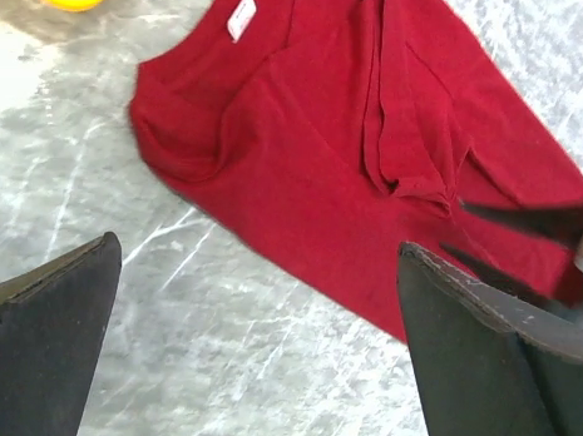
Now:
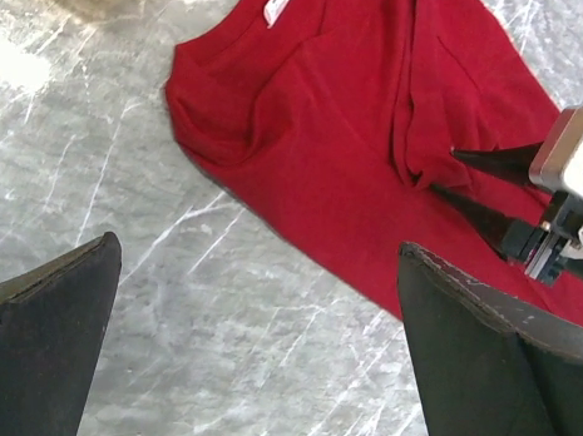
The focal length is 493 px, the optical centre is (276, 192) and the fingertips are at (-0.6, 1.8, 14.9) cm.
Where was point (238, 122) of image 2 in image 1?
[205, 138]
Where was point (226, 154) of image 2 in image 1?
[194, 171]
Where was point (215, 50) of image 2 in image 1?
[178, 68]
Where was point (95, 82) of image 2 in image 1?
[57, 104]
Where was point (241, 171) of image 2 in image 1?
[210, 187]
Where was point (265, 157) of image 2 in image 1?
[233, 172]
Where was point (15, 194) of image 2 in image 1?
out of view
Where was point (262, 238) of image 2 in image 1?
[234, 253]
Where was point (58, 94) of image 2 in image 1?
[19, 118]
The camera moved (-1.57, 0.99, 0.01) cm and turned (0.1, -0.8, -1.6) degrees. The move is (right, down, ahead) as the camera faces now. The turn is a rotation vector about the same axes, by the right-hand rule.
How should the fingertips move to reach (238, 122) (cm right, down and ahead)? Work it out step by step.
In image 1: (205, 138)
Lens distortion: small
Without the rotation = (205, 138) rotated by (-0.1, 0.8, 1.6) degrees = (214, 137)
Shift in x = 214 - 238 = -24 px
Pixels from centre = 214 - 276 = -62 px
Depth = (focal length · move right - pixels from centre · move ahead) / shift = (493 · (-1.57) - (-62) · 0.01) / (-24) = (-774.01 - (-0.62)) / (-24) = -773.39 / (-24) = 32.2 cm
Right of the camera = (x - centre x) · depth / focal length = (238 - 276) · 32.2 / 493 = -2.5 cm
Down from the camera = (y - centre y) · depth / focal length = (122 - 192) · 32.2 / 493 = -4.6 cm
From the fingertips = (right, down, depth) - fingertips = (-2.5, -4.6, 32.2) - (-0.6, 1.8, 14.9) = (-1.9, -6.4, 17.3) cm
Between the fingers? no
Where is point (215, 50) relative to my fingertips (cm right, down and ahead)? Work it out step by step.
In image 1: (178, 68)
Lens distortion: small
Without the rotation = (178, 68) rotated by (-0.1, 0.8, 1.6) degrees = (189, 67)
Shift in x = 189 - 215 = -26 px
Pixels from centre = 189 - 276 = -87 px
Depth = (focal length · move right - pixels from centre · move ahead) / shift = (493 · (-1.57) - (-87) · 0.01) / (-26) = (-774.01 - (-0.87)) / (-26) = -773.14 / (-26) = 29.7 cm
Right of the camera = (x - centre x) · depth / focal length = (215 - 276) · 29.7 / 493 = -3.7 cm
Down from the camera = (y - centre y) · depth / focal length = (50 - 192) · 29.7 / 493 = -8.6 cm
From the fingertips = (right, down, depth) - fingertips = (-3.7, -8.6, 29.7) - (-0.6, 1.8, 14.9) = (-3.1, -10.4, 14.8) cm
Between the fingers? no
